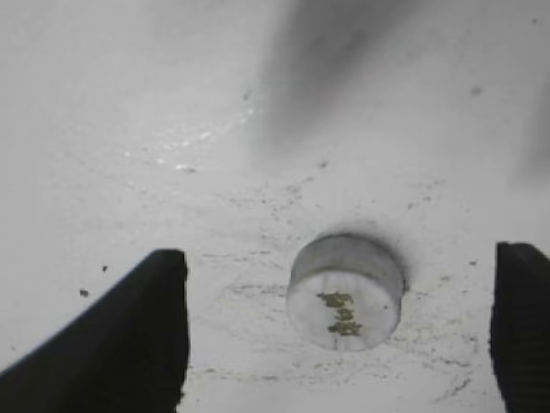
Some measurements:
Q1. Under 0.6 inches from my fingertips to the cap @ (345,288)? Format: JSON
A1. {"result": false}

